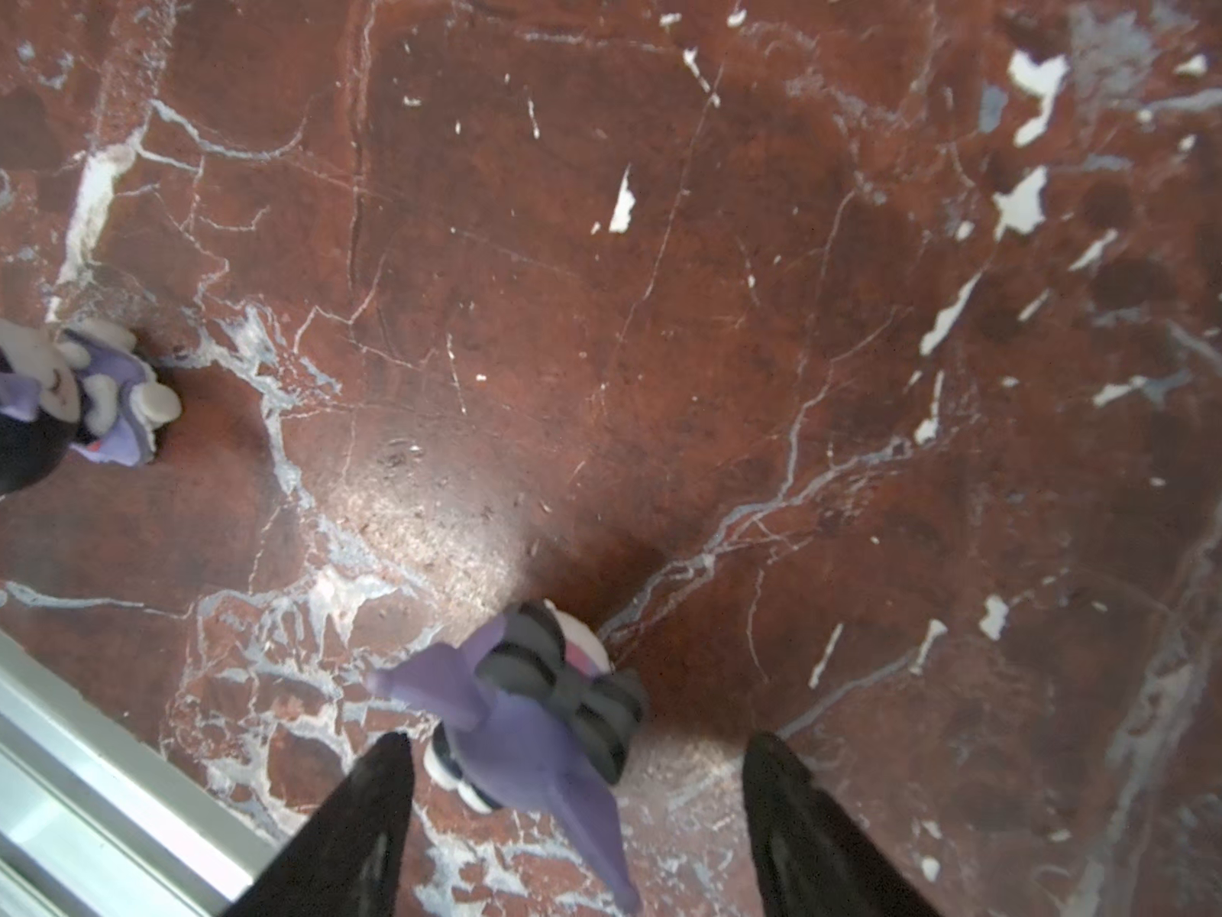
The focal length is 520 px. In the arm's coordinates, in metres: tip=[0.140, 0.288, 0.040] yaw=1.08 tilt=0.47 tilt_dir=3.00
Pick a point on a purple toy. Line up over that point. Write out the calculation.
Purple toy: at (539, 715)
Going straight down, the gripper lands at: (566, 756)
Gap right in the image ≈ -0.004 m
Gap up in the image ≈ 0.010 m
Image right, in the arm's axes = (cos(yaw), sin(yaw)) = (cos(1.08), sin(1.08)) = (0.471, 0.882)
Image up, in the arm's axes = (-sin(yaw), cos(yaw)) = (-0.882, 0.471)
Move = gap right × image right + gap up × image up = -0.004 × (0.471, 0.882) + 0.010 × (-0.882, 0.471) = (-0.011, 0.001) m
Target = tip + move = (0.140, 0.288) + (-0.011, 0.001) = (0.129, 0.289) m
Length of the move = √((-0.011)² + 0.001²) = 0.011 m
Already lined up (within 0.02 m)? 0.011 < 0.02, so yes
